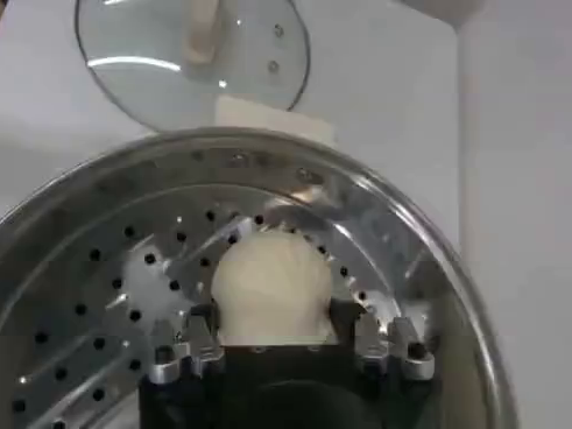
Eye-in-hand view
The surface at (482, 187) sits 50.2 cm from the camera.
The difference in camera distance, the surface at (65, 164) minus the surface at (35, 216), is 22.1 cm.
Measured from the camera, the surface at (8, 127) is 37.1 cm away.
The direct distance between the surface at (242, 261) and the surface at (166, 127) works out to 28.6 cm.
From the look of it, the surface at (242, 261) is 18.9 cm from the camera.
The estimated depth of the surface at (166, 127) from the camera is 42.2 cm.
